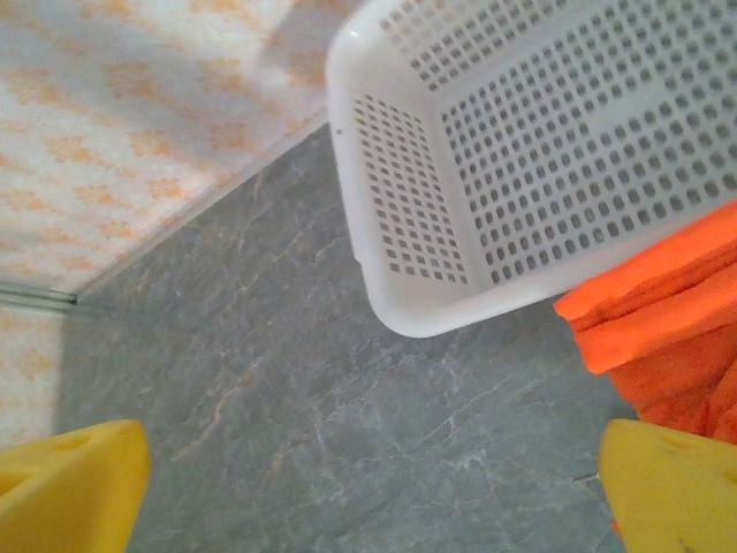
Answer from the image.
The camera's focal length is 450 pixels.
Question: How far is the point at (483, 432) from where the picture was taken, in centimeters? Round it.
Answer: 32 centimeters from the camera.

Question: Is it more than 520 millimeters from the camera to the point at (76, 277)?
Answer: yep

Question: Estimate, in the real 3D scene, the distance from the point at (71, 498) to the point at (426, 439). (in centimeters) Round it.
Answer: I'd say 31 centimeters.

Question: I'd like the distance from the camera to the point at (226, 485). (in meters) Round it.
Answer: Somewhere near 0.48 meters.

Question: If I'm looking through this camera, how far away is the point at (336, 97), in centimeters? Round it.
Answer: That's 34 centimeters.

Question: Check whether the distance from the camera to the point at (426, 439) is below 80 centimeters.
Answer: yep

